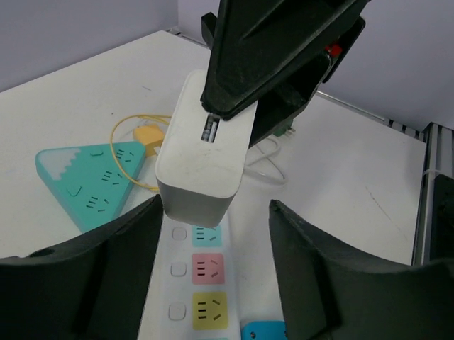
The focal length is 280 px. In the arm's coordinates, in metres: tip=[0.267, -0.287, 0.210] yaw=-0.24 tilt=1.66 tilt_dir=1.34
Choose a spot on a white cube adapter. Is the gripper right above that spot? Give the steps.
White cube adapter: at (203, 149)
Going straight down, the gripper lands at: (214, 204)
Offset right in the image ≈ -0.009 m
Offset up in the image ≈ -0.013 m, after correcting for the viewing angle (in raw pixels, the point is above the landing spot)
Image right, in the arm's axes = (cos(yaw), sin(yaw)) = (cos(-0.24), sin(-0.24)) = (0.971, -0.238)
Image up, in the arm's axes = (-sin(yaw), cos(yaw)) = (0.238, 0.971)
Move = offset right × image right + offset up × image up = -0.009 × (0.971, -0.238) + (-0.013) × (0.238, 0.971) = (-0.012, -0.010) m
Target = tip + move = (0.267, -0.287) + (-0.012, -0.010) = (0.255, -0.297) m
Distance to move = √((-0.012)² + (-0.010)²) = 0.016 m
Lined up (within 0.02 m)? 0.016 < 0.02, so yes
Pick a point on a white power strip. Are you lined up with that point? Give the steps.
White power strip: at (197, 281)
Going straight down, the gripper lands at: (214, 204)
Offset right in the image ≈ -0.003 m
Offset up in the image ≈ 0.027 m, after correcting for the viewing angle (in raw pixels, the point is below the landing spot)
Image right, in the arm's axes = (cos(yaw), sin(yaw)) = (cos(-0.24), sin(-0.24)) = (0.971, -0.238)
Image up, in the arm's axes = (-sin(yaw), cos(yaw)) = (0.238, 0.971)
Move = offset right × image right + offset up × image up = -0.003 × (0.971, -0.238) + 0.027 × (0.238, 0.971) = (0.004, 0.027) m
Target = tip + move = (0.267, -0.287) + (0.004, 0.027) = (0.271, -0.260) m
Distance to move = √(0.004² + 0.027²) = 0.027 m
Lined up (within 0.02 m)? 0.027 ≥ 0.02, so no
